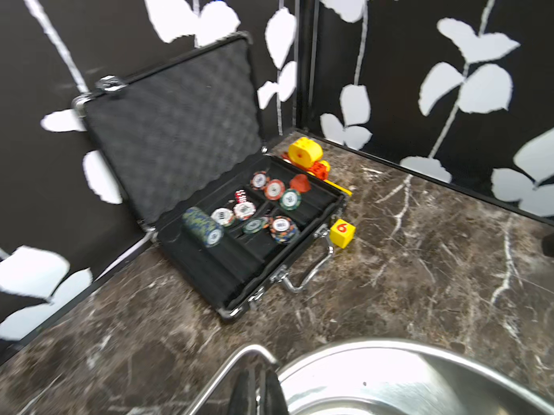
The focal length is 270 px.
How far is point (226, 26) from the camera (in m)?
0.453
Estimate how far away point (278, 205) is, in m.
0.490
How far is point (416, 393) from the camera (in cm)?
21.8
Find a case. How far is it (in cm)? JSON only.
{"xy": [173, 125], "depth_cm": 41.4}
